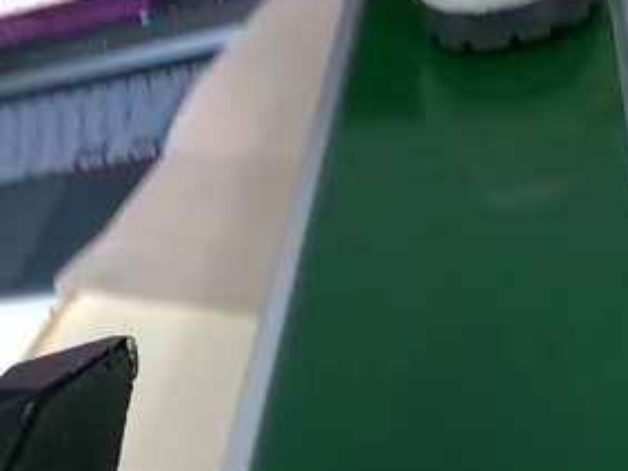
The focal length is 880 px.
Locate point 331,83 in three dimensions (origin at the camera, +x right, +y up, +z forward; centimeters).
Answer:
(0.5, 4.4, 26.4)

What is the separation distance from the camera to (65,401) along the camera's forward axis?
0.084 metres

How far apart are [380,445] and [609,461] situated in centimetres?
4.0

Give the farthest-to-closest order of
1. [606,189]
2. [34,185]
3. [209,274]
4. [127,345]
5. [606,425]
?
1. [34,185]
2. [209,274]
3. [606,189]
4. [606,425]
5. [127,345]

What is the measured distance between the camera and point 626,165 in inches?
7.78

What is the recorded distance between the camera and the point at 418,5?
28.8cm

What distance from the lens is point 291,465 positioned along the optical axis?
0.157 metres

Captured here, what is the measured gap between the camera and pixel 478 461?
14.7 cm

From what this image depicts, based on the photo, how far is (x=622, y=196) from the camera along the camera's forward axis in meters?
0.190

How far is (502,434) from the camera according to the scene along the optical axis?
0.149m

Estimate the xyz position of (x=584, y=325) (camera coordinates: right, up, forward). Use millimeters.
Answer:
(51, -17, 164)

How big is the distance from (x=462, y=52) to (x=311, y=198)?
0.237ft

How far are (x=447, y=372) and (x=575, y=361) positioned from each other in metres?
0.024

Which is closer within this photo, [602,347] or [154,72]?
[602,347]

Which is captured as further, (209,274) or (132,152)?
(132,152)

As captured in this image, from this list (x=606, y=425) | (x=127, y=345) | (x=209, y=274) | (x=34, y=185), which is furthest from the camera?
(x=34, y=185)

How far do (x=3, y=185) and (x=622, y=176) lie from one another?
42.6 cm

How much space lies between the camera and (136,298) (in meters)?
0.317

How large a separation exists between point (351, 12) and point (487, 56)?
0.203 ft

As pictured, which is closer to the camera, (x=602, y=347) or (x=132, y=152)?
(x=602, y=347)

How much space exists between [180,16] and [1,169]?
16.1 centimetres

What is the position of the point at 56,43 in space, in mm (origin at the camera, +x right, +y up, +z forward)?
(-177, 131, 629)

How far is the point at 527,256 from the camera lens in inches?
7.18
